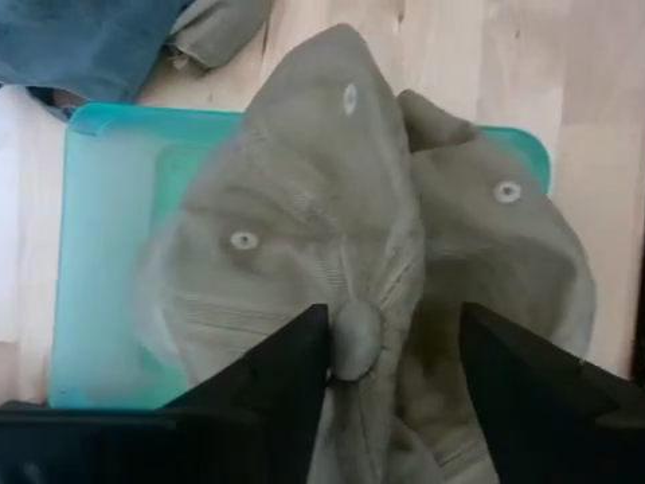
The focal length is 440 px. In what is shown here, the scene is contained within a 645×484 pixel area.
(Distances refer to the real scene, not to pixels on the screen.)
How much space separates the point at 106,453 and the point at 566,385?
0.060 m

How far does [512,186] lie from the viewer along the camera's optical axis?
0.457 ft

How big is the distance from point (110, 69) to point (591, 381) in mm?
311

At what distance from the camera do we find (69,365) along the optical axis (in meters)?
0.270

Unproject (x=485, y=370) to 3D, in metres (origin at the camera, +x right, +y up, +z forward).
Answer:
(0.032, -0.025, 0.084)

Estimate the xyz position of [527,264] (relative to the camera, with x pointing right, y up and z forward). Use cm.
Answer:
(6.4, -0.7, 13.3)

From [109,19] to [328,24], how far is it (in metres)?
0.129

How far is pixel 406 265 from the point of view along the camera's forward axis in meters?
0.112

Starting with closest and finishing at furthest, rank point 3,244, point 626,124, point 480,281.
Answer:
point 480,281 < point 626,124 < point 3,244

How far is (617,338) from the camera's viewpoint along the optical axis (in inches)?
9.58

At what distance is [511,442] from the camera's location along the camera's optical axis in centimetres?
7.5

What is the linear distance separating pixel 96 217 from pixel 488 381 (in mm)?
258

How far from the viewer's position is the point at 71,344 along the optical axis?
27.2cm

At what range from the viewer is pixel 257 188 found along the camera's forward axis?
0.452ft

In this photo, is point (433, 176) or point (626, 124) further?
point (626, 124)

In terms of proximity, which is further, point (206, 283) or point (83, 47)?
point (83, 47)

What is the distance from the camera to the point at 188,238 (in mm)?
143
